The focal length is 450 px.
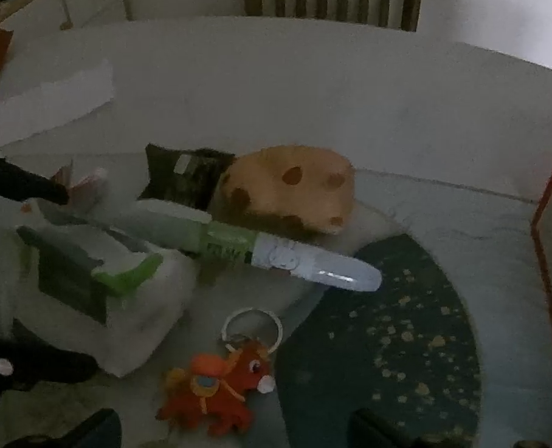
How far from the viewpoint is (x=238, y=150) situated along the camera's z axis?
0.321 meters

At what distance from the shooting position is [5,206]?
0.293m

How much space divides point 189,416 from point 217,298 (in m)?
0.067

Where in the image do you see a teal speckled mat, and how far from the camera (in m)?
[399, 346], 0.209 m

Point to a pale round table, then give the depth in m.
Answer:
[307,73], 0.406 m

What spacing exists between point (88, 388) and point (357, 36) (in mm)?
445

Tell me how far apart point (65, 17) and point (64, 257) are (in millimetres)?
907

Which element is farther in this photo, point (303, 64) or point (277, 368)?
point (303, 64)

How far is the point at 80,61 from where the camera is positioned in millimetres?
465

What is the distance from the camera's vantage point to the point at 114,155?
325 millimetres

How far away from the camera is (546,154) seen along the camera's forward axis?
0.329 meters

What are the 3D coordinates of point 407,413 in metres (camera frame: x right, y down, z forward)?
(0.061, 0.082, 0.184)

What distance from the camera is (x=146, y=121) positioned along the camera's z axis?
1.167 feet

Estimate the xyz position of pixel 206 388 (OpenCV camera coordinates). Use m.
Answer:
(-0.029, 0.068, 0.178)

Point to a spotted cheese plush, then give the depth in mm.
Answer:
[289, 188], 233 mm

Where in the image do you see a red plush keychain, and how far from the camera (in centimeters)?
(216,388), 18.0 centimeters

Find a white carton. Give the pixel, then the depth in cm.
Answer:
[52,97], 40.7 cm

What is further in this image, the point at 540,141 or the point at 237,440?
the point at 540,141

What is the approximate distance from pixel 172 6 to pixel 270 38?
84.3 cm

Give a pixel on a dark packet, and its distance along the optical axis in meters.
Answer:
(186,170), 0.258 meters

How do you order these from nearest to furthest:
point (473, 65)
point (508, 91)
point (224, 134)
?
point (224, 134) < point (508, 91) < point (473, 65)

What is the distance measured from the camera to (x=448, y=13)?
104.5 centimetres

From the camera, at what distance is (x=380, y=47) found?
0.454 metres
